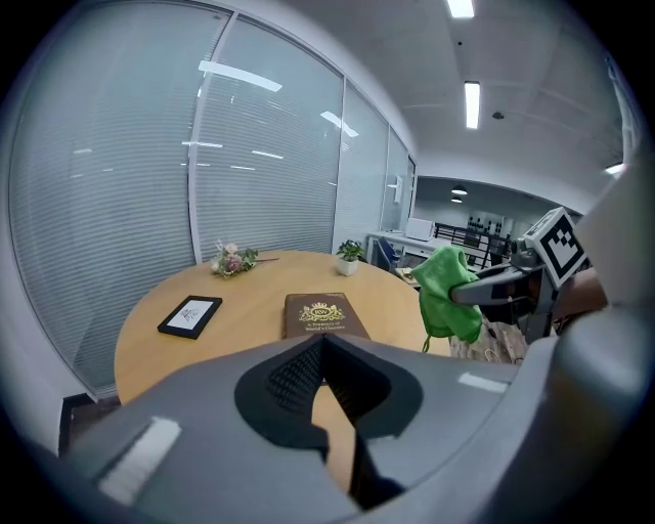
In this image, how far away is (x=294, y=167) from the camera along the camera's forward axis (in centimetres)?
95.2

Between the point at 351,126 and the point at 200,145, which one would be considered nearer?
the point at 200,145

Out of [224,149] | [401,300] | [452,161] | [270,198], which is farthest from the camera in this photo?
[452,161]

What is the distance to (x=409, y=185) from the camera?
122.41 inches

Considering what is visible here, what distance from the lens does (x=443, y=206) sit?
3614 mm

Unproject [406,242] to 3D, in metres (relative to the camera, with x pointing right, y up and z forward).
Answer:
(0.944, 0.218, 1.653)

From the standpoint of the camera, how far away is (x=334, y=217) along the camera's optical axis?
1.403 m

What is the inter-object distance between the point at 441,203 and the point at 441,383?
201.73 inches

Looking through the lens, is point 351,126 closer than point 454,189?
Yes

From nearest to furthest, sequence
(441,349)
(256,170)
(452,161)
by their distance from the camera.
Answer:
(441,349) < (256,170) < (452,161)

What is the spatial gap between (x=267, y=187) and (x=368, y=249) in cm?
155.7

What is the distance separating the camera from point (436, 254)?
189 mm

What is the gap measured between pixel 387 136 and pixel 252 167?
212.6 cm

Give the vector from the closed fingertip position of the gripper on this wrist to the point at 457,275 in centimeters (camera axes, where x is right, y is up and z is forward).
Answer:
(17.4, 3.3, 6.3)

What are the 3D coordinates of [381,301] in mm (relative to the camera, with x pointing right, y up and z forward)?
(182, -131, 473)

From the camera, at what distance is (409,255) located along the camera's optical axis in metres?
3.929

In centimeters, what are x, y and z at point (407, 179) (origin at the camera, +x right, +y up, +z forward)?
(181.2, 178.0, 291.3)

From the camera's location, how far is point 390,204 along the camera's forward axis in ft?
7.819

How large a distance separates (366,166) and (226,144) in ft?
4.876

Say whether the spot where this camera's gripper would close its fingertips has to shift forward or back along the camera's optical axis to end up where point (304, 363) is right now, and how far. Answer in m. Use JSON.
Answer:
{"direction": "back", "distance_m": 0.034}

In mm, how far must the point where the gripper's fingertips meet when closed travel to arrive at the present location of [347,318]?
221

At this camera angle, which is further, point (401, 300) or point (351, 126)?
point (351, 126)

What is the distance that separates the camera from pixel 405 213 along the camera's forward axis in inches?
129.01

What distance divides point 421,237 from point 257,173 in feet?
6.264

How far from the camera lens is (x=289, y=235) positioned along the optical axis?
1084 mm

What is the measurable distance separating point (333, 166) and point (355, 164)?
0.383 meters

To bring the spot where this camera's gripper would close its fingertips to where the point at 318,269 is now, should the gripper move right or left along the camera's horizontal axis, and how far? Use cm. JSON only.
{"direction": "left", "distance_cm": 3.5}
